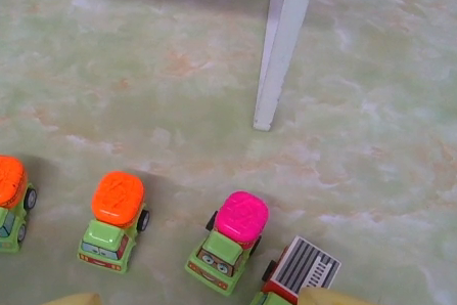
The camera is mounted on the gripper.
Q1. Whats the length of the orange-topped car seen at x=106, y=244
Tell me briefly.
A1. Around 2.1 inches long.

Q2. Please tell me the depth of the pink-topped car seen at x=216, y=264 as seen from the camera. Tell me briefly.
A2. The pink-topped car seen at x=216, y=264 sits about 8.3 inches away.

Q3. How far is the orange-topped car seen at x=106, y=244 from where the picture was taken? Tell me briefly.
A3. 8.3 inches.

